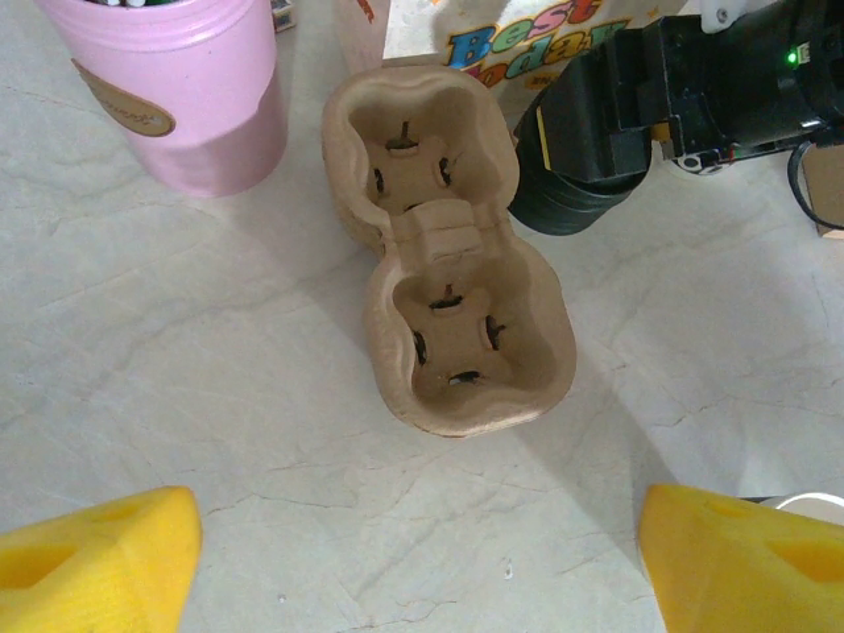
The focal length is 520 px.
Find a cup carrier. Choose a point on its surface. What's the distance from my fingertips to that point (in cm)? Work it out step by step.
Where the fingertips would meet: pixel (418, 514), depth ≈ 9.3 cm
Cup carrier: pixel (449, 252), depth ≈ 28.2 cm
Forward = object depth - fingertip depth = 28.2 - 9.3 = 18.9 cm
Right of the fingertips ≈ 1.8 cm
Down from the fingertips ≈ -7.1 cm
Distance = sqrt(forward^2 + right^2 + down^2) = sqrt(18.9^2 + 1.8^2 + (-7.1)^2) = 20.3 cm
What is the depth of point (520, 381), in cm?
29.2
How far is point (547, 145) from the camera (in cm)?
28.4
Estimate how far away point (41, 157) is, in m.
0.341
